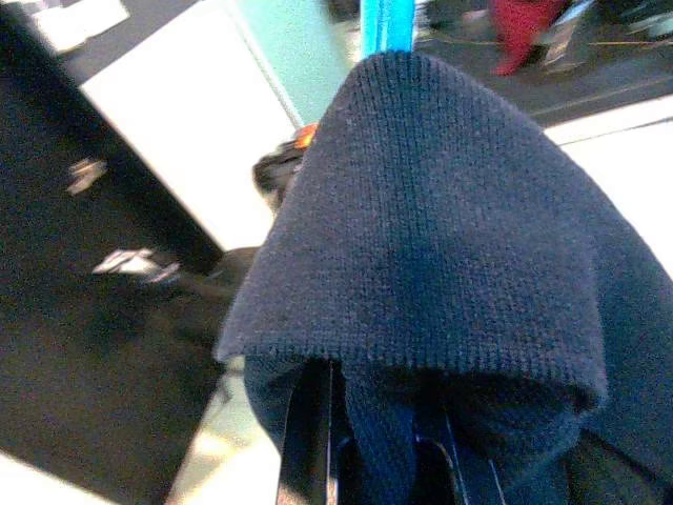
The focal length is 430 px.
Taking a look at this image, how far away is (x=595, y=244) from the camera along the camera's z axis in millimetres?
84

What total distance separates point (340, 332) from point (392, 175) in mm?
26

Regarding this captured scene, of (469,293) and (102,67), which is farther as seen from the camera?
(102,67)

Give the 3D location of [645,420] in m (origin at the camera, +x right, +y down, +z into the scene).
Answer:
(0.072, 0.039, 0.098)

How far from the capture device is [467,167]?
2.70 inches

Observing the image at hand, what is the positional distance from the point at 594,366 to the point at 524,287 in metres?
0.015

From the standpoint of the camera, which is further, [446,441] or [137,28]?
[137,28]

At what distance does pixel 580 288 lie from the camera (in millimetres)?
67

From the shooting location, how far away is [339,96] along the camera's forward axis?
0.075 m

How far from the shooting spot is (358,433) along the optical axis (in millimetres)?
67

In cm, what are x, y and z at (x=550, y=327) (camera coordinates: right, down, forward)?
(3.0, 1.1, 6.0)

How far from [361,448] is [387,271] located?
28 mm

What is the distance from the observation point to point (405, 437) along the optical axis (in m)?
0.066

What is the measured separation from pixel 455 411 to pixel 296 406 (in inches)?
1.07

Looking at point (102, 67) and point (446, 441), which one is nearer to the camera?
point (446, 441)

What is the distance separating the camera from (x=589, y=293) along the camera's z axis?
0.068 meters

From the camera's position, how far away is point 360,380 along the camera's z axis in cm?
6.6

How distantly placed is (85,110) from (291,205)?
1027 mm

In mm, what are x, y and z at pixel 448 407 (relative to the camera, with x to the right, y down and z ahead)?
(19, 26, 71)

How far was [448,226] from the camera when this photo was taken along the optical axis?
64 mm

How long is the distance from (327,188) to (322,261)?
0.012 meters
